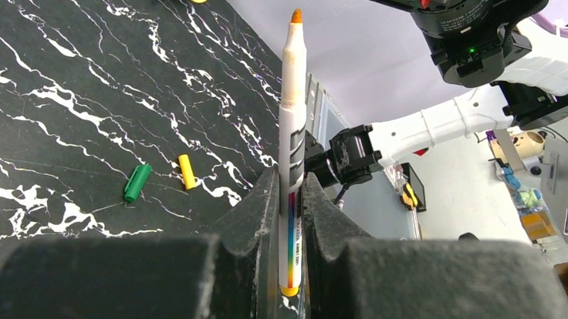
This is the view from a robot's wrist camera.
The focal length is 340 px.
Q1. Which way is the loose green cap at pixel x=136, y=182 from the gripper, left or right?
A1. Left

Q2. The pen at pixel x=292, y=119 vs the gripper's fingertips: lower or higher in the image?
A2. Higher

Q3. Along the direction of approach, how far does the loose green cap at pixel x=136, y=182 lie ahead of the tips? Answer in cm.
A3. About 9.9cm

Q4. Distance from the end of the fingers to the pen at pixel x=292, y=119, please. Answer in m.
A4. About 0.040m

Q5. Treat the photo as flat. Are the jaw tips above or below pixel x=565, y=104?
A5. Below

